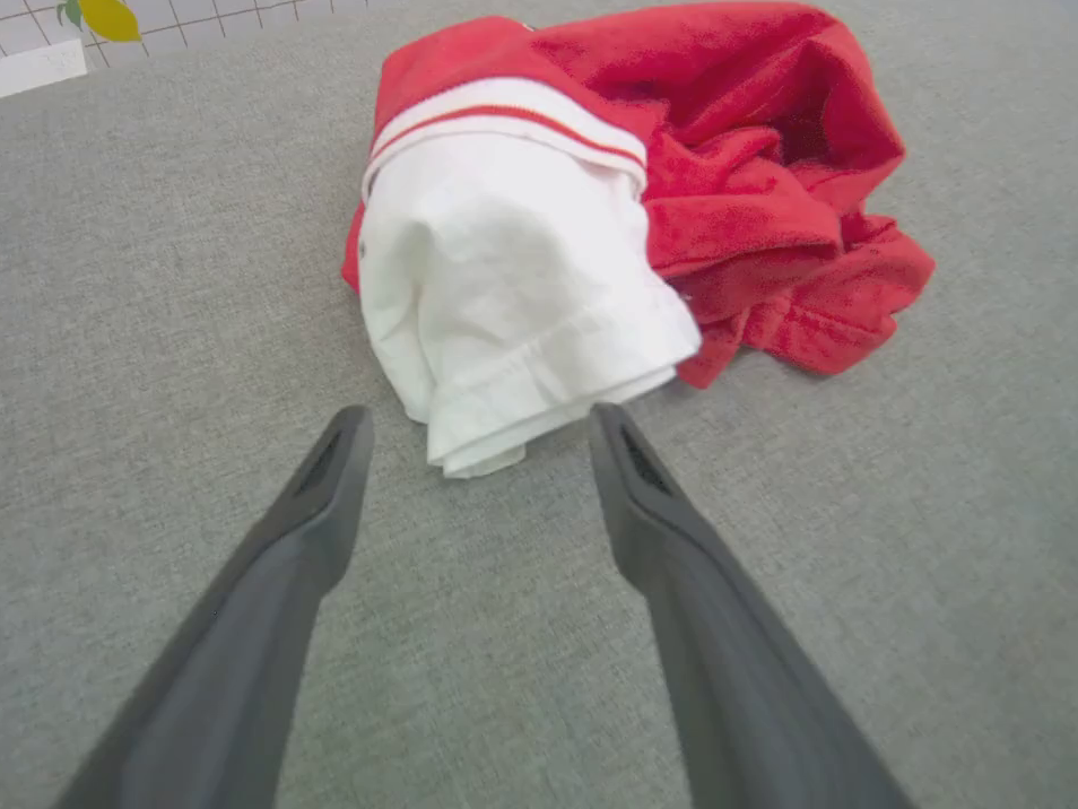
In reality, the sleeve at pixel x=507, y=267 is seventy-seven millimetres wide.
